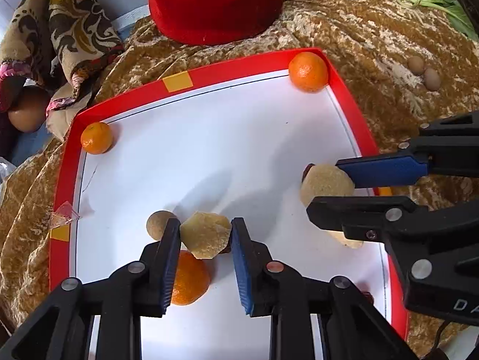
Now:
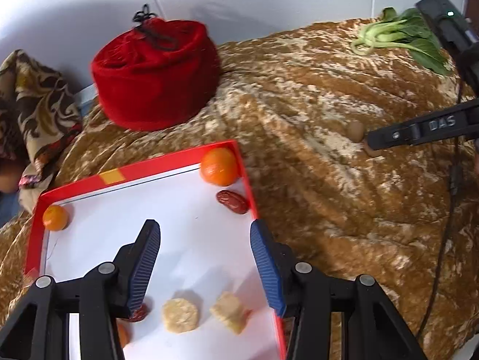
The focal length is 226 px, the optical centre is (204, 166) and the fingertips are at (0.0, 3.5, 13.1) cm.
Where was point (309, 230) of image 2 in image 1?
[395, 142]
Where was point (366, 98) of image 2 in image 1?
[418, 41]
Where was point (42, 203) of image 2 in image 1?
[78, 125]
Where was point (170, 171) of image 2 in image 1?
[248, 77]
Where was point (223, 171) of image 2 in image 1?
[315, 74]
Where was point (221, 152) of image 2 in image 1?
[312, 56]
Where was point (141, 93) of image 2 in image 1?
[209, 1]
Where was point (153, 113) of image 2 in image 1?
[220, 24]
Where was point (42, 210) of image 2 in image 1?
[78, 133]
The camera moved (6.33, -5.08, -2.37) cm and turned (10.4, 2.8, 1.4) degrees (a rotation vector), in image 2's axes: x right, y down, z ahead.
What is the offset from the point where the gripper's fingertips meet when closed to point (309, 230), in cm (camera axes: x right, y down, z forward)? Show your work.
Same point in image 1: (395, 142)
Lens distortion: too large to triangulate
Depth by eye ≈ 16.7 cm
Right of the camera ≈ 8.7 cm
Down from the camera ≈ 5.3 cm
Offset = (right, down, depth) - fingertips = (8.7, 5.3, 16.7) - (0.0, 3.5, 13.1) = (8.7, 1.8, 3.6) cm
Between the fingers? no
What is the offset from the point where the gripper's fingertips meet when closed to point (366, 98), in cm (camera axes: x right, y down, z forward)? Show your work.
Same point in image 1: (418, 41)
Lens distortion: too large to triangulate
Depth by eye ≈ 21.0 cm
Right of the camera ≈ 19.4 cm
Down from the camera ≈ -8.2 cm
Offset = (right, down, depth) - fingertips = (19.4, -8.2, 21.0) - (0.0, 3.5, 13.1) = (19.4, -11.7, 7.9) cm
Between the fingers? no
